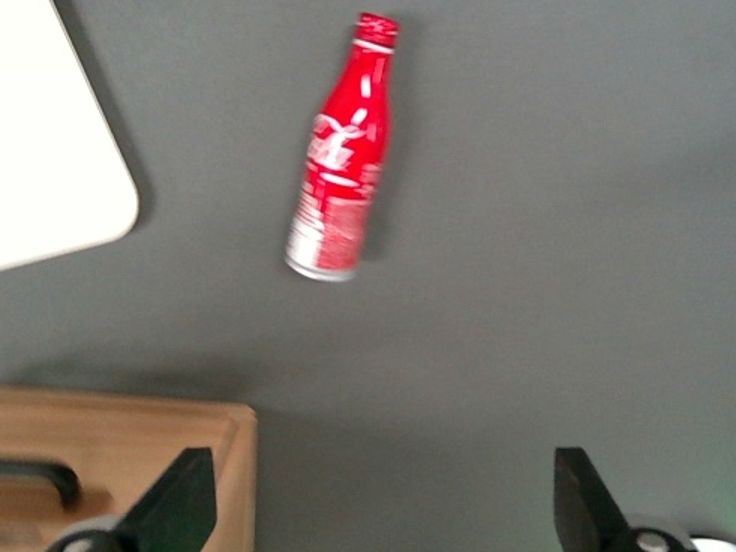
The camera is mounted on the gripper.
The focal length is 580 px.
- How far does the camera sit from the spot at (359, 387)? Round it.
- That's 52cm.
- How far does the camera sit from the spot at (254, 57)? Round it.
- That's 42cm.
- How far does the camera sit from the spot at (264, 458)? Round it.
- That's 55cm.
